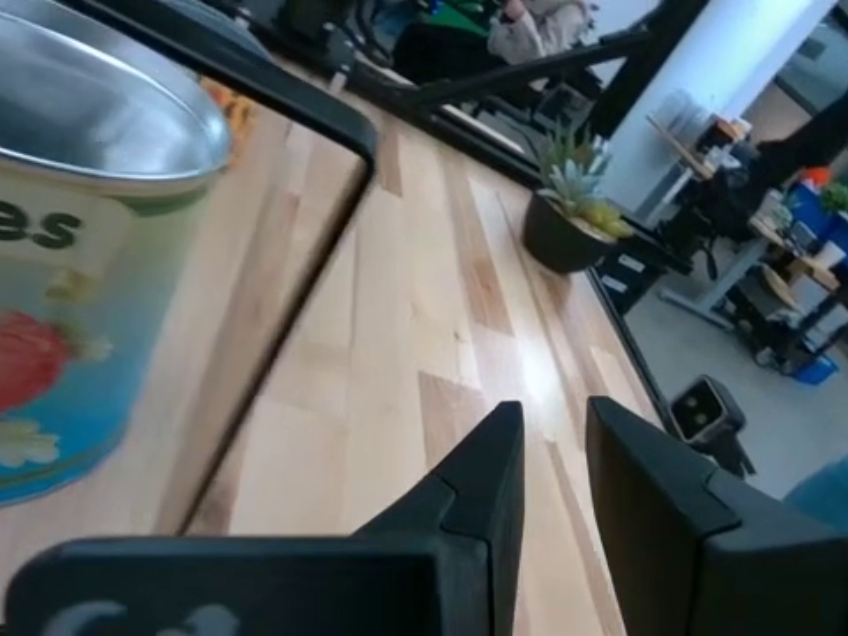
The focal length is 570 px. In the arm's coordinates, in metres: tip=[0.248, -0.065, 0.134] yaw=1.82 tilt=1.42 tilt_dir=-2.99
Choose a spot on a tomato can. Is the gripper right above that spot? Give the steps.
Tomato can: at (52, 265)
Where the gripper would land: below the picture
Gap right in the picture ~ -0.093 m
Gap up in the picture ~ 0.009 m
Picture right, in the arm's axes = (cos(yaw), sin(yaw)) = (cos(1.82), sin(1.82)) = (-0.247, 0.969)
Picture up, in the arm's axes = (-sin(yaw), cos(yaw)) = (-0.969, -0.247)
Move = gap right * picture right + gap up * picture up = -0.093 * (-0.247, 0.969) + 0.009 * (-0.969, -0.247) = (0.014, -0.092) m
New position = tip + move = (0.248, -0.065) + (0.014, -0.092) = (0.262, -0.157) m
Length of the move = sqrt(0.014**2 + (-0.092)**2) = 0.093 m
Lined up (within 0.02 m)? 0.093 >= 0.02, so no
